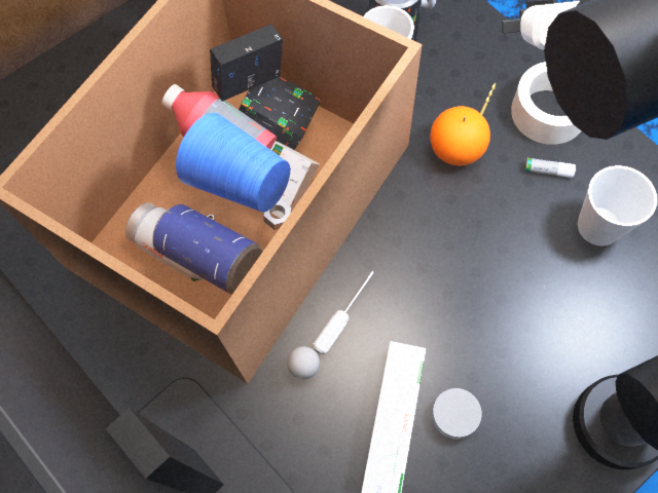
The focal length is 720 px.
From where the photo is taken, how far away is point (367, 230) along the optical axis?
3.179 feet

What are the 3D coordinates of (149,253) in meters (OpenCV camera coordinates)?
(-0.231, 0.009, 0.925)

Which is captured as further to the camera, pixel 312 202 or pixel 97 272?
pixel 97 272

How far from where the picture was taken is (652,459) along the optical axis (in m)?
0.810

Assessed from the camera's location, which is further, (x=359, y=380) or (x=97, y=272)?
(x=359, y=380)

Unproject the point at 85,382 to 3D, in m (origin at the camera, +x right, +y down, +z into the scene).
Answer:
(-0.243, 0.136, 0.719)

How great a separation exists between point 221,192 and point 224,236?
0.052 meters

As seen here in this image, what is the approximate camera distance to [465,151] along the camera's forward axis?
948 mm

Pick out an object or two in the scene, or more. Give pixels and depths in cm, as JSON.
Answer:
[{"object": "screwdriver", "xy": [335, 326], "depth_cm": 89.8}, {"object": "cap", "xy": [457, 413], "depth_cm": 85.2}, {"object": "box", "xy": [281, 109], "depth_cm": 94.5}, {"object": "cup", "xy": [616, 202], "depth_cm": 94.6}]

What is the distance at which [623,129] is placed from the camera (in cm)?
42.5

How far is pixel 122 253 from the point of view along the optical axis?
0.964 metres

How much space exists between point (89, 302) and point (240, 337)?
0.931 ft

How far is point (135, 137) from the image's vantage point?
936mm

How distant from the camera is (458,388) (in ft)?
2.834

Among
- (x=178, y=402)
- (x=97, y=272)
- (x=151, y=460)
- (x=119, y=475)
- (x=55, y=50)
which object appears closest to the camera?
(x=119, y=475)

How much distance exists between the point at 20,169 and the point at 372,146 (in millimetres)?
392

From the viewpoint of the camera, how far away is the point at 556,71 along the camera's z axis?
0.457 meters

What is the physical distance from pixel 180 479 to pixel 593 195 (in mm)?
620
